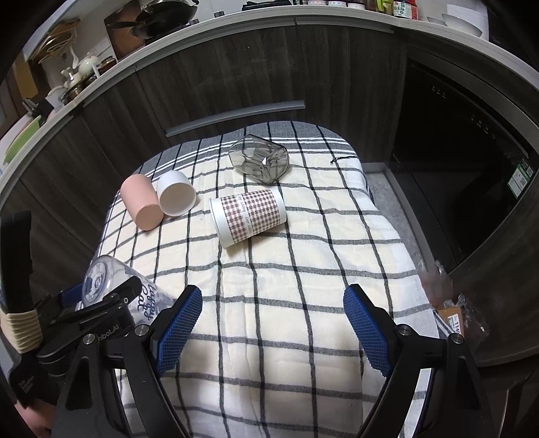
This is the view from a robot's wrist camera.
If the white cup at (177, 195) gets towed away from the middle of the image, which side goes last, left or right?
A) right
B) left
A
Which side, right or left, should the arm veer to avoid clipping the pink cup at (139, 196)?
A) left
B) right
B
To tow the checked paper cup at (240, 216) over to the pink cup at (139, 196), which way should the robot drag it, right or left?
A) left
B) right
A
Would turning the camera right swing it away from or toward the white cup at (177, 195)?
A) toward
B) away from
B
